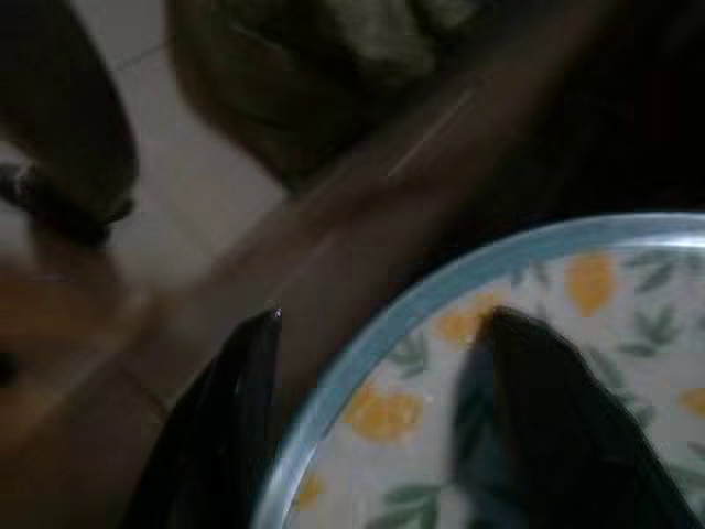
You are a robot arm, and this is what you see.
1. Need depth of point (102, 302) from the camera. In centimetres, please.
approximately 80 cm
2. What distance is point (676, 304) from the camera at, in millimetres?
approximately 118 mm
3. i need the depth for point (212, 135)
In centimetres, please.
approximately 84 cm
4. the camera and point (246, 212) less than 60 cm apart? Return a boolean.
false
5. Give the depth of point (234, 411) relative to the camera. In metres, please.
approximately 0.08 m
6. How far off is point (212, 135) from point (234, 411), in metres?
approximately 0.84 m
